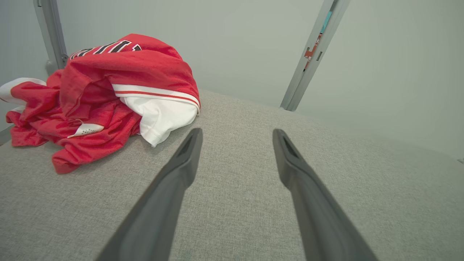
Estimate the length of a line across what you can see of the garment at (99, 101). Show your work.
True span ≈ 14.5 cm
Edge pixels: (83, 49), (115, 151)
Span in pixels = √((115 − 83)² + (151 − 49)²) = 107 px
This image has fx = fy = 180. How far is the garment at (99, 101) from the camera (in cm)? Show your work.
Distance = focal length × true span ÷ span in pixels = 180 × 14.5 ÷ 107 = 24.4 cm
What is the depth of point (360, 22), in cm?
59.1
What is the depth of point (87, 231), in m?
0.161
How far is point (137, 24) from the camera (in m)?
0.663
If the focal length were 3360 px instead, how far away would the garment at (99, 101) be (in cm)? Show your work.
Distance = focal length × true span ÷ span in pixels = 3360 × 14.5 ÷ 107 = 455.3 cm
